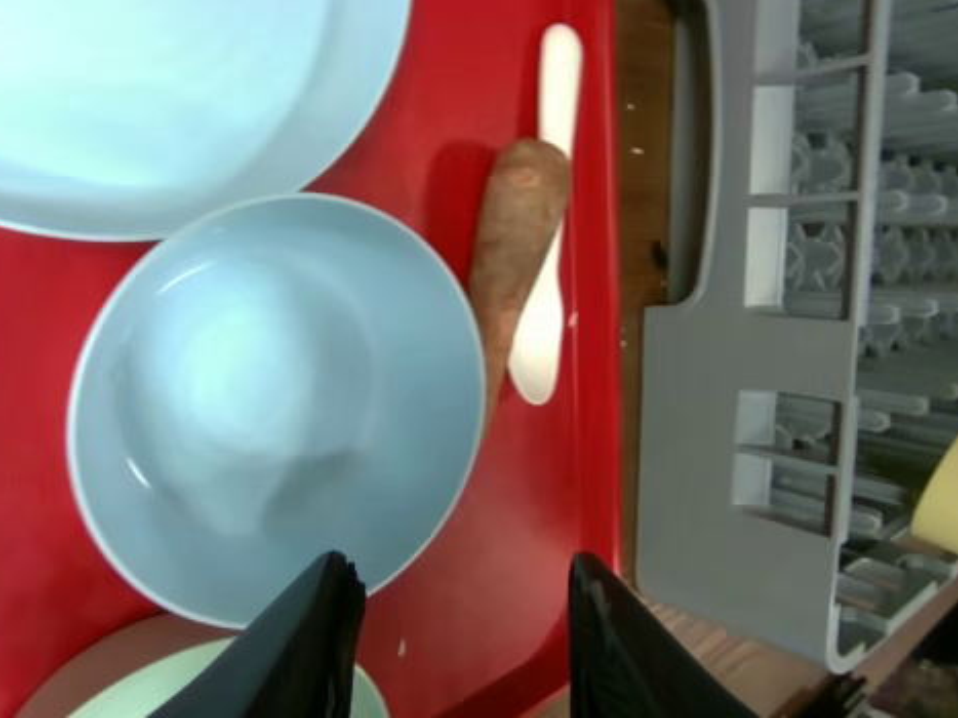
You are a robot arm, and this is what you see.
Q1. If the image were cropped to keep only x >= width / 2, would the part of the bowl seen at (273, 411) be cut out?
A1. yes

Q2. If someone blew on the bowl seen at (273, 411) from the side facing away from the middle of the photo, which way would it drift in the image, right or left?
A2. right

